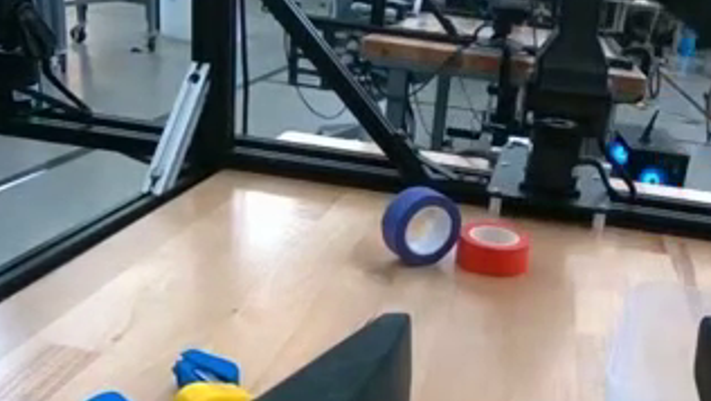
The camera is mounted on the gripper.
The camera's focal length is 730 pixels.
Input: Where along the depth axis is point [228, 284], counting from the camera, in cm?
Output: about 55.2cm
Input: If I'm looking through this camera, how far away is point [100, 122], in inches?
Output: about 33.8in
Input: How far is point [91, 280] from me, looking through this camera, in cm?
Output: about 55.0cm
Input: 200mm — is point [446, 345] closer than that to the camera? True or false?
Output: false
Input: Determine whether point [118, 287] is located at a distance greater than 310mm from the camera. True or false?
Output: true
